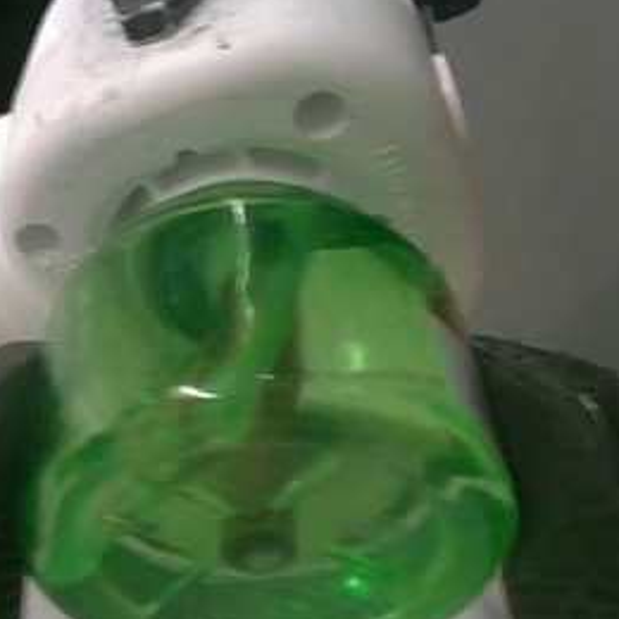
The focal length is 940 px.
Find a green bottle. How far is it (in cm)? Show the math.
Pixel: (277, 486)
Edge pixels: (60, 426), (482, 426)
Size in the image = 482 - 60 = 422 px
True size ≈ 3.6 cm
Distance = focal length × true size / size in the image = 940 × 3.6 / 422 = 8.0 cm
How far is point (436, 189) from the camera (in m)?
0.10
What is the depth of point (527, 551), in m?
0.08
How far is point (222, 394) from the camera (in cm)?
7.6
